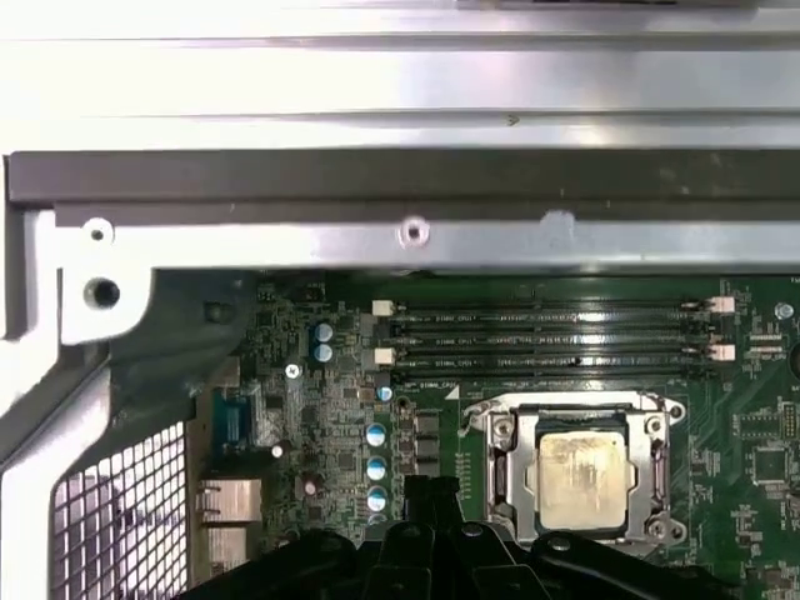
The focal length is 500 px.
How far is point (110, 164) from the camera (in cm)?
7.7
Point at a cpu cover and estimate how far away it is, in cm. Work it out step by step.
Location: (511, 480)
Edges: (486, 473), (668, 473)
Size in pixels = 668 − 486 = 182 px
True size ≈ 8.2 cm
Depth = focal length × true size ÷ size in pixels = 500 × 8.2 ÷ 182 = 22.5 cm
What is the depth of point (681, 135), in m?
0.26
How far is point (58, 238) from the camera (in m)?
0.08
